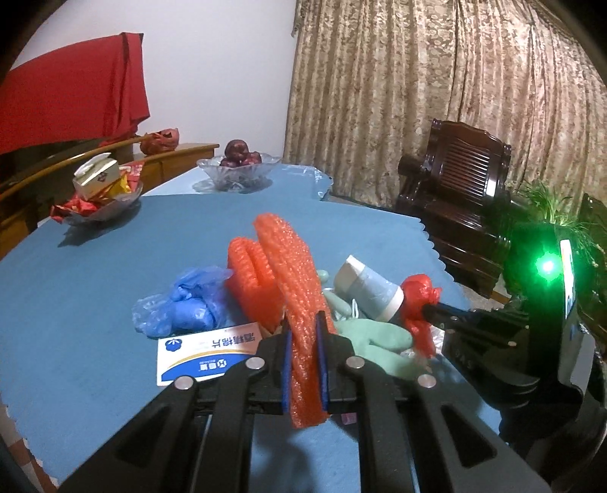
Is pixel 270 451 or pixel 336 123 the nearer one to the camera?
pixel 270 451

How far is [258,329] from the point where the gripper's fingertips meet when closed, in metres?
0.09

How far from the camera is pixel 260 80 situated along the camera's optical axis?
5.679 feet

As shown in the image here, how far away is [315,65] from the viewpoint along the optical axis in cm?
181.4

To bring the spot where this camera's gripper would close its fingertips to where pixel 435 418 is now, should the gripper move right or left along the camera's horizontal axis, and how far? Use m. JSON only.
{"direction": "right", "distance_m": 0.037}

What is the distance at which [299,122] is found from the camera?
2.23 metres

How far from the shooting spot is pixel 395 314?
8.96 inches

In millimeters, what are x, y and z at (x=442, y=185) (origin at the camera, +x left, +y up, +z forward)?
(-1045, 547, 1476)

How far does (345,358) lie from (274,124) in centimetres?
256.9

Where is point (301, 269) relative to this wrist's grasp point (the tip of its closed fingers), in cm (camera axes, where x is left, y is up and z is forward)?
(0.1, 2.8, -0.3)

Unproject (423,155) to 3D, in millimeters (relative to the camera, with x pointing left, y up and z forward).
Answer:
(-1020, 876, 1665)

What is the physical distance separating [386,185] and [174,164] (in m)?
1.79

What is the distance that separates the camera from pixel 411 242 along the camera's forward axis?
0.46 meters

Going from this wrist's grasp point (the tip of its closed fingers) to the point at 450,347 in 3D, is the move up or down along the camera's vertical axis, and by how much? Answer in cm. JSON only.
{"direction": "down", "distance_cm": 2.5}

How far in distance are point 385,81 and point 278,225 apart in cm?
227.5

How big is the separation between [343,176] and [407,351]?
224.5 centimetres

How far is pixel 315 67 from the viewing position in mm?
1829

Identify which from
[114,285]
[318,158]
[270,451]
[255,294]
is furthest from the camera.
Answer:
[318,158]

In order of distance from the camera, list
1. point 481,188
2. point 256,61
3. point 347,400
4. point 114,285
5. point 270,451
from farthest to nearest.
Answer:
point 256,61
point 481,188
point 114,285
point 270,451
point 347,400

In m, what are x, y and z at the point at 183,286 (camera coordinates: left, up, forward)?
(0.132, -0.031, 0.231)

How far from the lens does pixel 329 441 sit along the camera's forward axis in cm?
14.7

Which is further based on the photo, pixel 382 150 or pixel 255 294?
pixel 382 150

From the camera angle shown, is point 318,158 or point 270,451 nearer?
point 270,451

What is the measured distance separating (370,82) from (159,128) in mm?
1841

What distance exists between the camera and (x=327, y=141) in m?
2.15

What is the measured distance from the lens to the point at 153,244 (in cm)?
37.6

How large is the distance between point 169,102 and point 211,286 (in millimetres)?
1683
